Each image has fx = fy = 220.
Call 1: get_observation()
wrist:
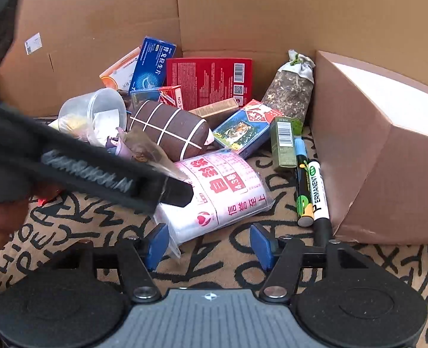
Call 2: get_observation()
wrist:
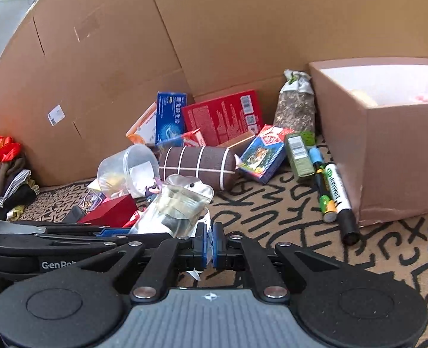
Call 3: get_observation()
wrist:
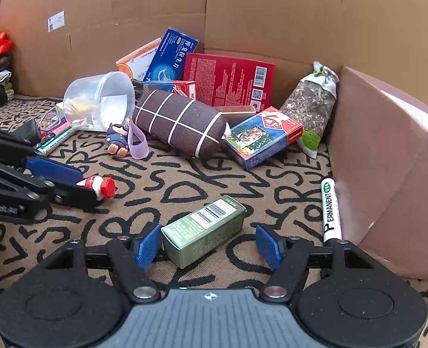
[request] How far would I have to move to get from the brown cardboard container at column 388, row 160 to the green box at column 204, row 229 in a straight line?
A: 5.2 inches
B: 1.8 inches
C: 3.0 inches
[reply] A: 5.2 inches
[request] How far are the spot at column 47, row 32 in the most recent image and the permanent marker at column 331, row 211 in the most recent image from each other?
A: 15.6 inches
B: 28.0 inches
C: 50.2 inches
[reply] B: 28.0 inches
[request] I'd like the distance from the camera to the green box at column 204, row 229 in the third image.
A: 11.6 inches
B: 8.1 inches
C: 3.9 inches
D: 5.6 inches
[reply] D: 5.6 inches
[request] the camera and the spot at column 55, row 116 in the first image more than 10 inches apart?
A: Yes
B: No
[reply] A: Yes
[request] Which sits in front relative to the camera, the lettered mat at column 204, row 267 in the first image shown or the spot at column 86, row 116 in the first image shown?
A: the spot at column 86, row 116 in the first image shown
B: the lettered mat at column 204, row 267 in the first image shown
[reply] B: the lettered mat at column 204, row 267 in the first image shown
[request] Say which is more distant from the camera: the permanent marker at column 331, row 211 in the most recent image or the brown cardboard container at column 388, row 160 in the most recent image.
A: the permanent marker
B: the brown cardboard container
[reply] A: the permanent marker
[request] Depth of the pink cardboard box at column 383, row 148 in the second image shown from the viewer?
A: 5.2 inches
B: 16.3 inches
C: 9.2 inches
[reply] A: 5.2 inches
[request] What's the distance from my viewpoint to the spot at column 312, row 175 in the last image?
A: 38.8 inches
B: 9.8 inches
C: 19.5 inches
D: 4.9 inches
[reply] B: 9.8 inches
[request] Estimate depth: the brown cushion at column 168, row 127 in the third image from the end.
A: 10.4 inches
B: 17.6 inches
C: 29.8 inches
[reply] A: 10.4 inches
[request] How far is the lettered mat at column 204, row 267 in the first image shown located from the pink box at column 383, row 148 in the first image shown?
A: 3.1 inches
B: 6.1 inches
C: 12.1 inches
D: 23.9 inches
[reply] B: 6.1 inches
